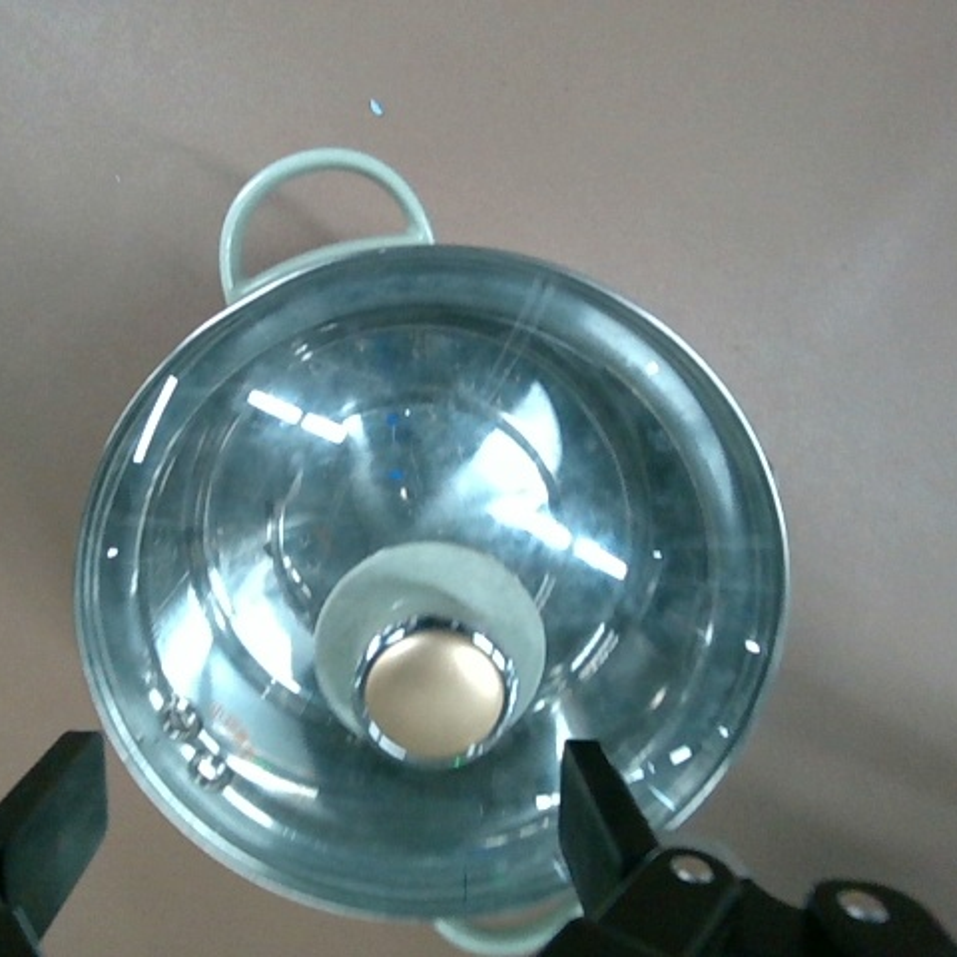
How far are the pincers' tips from the grey loop handle at (329,158), in inches?
7.2in
